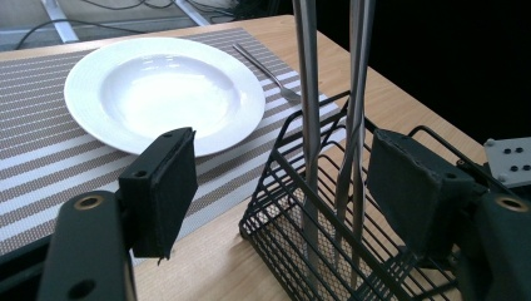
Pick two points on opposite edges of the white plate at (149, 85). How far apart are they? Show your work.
Physical size ≈ 20.6 cm
Edge pixels: (64, 92), (264, 100)
Apparent size = √((264 - 64)² + (100 - 92)²) = 200 px
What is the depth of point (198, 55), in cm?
36.7
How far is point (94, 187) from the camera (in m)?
0.24
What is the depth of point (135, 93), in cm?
32.2
